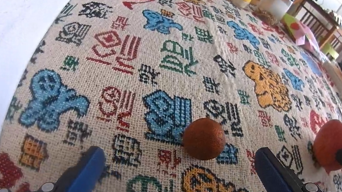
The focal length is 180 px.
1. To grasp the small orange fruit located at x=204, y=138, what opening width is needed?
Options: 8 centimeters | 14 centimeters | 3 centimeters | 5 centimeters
3 centimeters
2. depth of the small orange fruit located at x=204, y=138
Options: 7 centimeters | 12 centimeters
12 centimeters
